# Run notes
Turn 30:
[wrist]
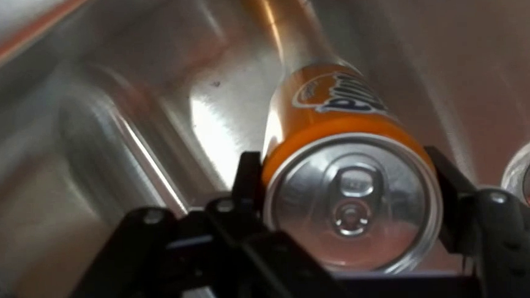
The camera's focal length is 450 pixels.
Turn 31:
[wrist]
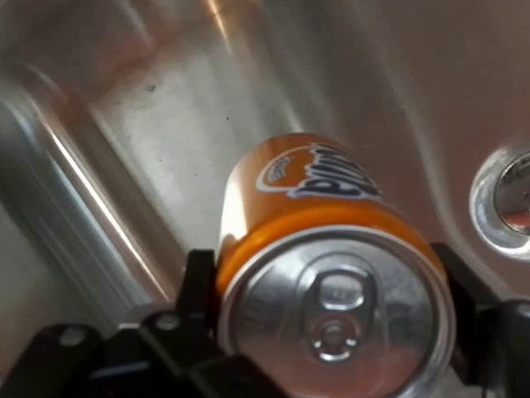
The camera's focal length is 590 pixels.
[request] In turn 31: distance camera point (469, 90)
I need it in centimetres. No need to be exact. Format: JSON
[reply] {"result_cm": 28}
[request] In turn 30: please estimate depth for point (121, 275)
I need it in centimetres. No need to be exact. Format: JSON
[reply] {"result_cm": 10}
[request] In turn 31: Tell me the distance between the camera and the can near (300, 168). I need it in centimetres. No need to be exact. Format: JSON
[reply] {"result_cm": 17}
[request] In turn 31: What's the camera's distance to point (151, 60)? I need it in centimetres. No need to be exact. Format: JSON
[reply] {"result_cm": 27}
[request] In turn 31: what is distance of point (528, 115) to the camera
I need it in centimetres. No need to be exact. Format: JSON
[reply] {"result_cm": 29}
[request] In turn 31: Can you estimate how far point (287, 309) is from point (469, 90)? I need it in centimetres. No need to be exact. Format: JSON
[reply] {"result_cm": 18}
